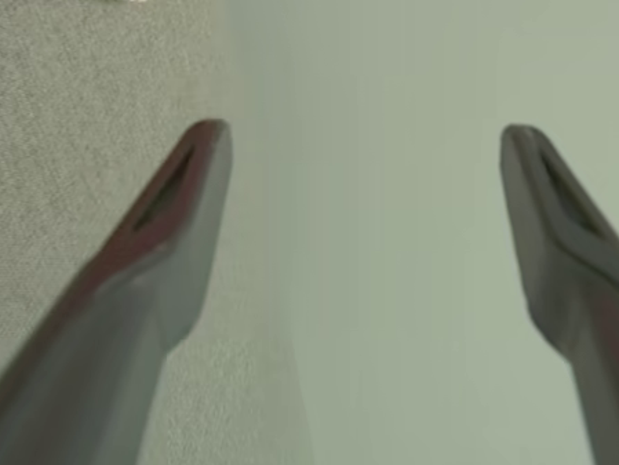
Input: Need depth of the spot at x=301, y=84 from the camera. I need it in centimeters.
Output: ~79.6 cm.
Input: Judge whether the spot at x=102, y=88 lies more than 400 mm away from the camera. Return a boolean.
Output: False
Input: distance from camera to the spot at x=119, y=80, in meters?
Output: ~0.260 m.
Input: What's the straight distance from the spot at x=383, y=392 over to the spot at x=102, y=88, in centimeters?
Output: ~97.9 cm.
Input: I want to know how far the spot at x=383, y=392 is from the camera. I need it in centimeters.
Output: ~115.8 cm.
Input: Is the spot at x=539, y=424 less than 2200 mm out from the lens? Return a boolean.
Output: True
